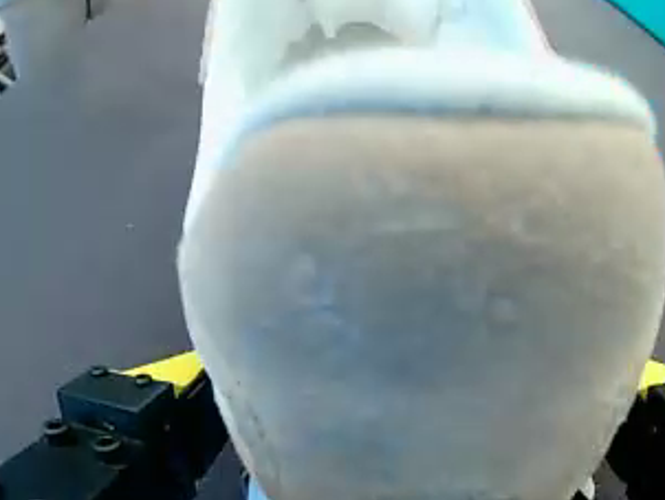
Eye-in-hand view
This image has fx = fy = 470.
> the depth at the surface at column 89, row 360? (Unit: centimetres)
16.0 cm.
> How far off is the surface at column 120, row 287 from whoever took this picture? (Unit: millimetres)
184 mm from the camera.
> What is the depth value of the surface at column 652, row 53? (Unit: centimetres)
The depth is 30.0 cm.
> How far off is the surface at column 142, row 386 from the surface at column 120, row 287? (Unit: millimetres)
115 mm or so.
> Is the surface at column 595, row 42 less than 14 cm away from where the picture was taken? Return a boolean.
False
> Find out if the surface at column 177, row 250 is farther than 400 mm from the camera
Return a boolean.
False
